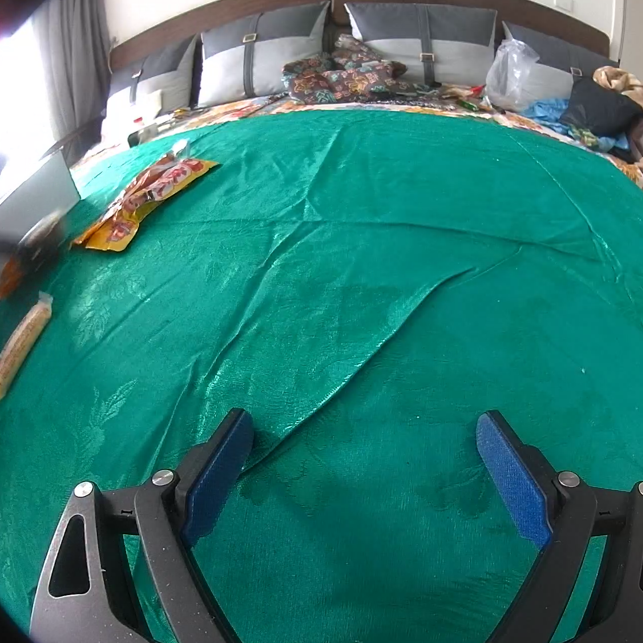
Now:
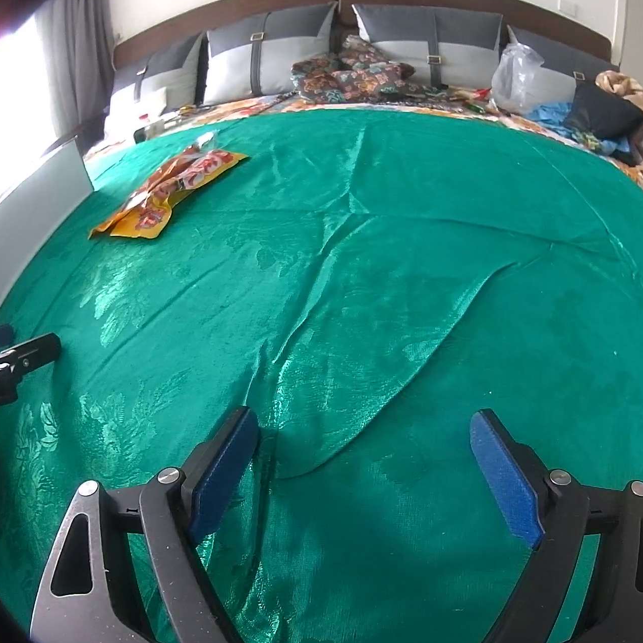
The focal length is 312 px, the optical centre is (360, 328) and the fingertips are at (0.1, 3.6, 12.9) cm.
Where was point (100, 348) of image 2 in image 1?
[67, 360]
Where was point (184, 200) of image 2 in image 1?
[153, 212]
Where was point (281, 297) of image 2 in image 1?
[219, 311]
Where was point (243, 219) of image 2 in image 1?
[200, 230]
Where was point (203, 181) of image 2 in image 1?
[172, 191]
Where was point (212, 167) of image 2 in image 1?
[181, 177]
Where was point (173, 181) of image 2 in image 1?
[142, 193]
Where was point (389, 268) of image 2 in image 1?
[327, 278]
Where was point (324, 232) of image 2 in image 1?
[271, 242]
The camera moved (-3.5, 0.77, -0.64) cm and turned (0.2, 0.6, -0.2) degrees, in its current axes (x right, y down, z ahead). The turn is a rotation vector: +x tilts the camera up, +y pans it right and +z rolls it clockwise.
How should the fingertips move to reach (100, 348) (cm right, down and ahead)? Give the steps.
In image 1: (67, 360)
Lens distortion: too large to triangulate
Depth by eye ≈ 13.6 cm
Right of the camera ≈ -15.5 cm
Down from the camera ≈ 1.2 cm
From the fingertips = (right, down, depth) − fingertips = (-15.5, 1.2, 13.6) − (0.1, 3.6, 12.9) = (-15.6, -2.4, 0.7) cm
Between the fingers? no
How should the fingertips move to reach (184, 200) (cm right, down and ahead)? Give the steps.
In image 1: (153, 212)
Lens distortion: too large to triangulate
Depth by eye ≈ 23.6 cm
Right of the camera ≈ -16.2 cm
Down from the camera ≈ -11.8 cm
From the fingertips = (right, down, depth) − fingertips = (-16.2, -11.8, 23.6) − (0.1, 3.6, 12.9) = (-16.3, -15.4, 10.7) cm
Between the fingers? no
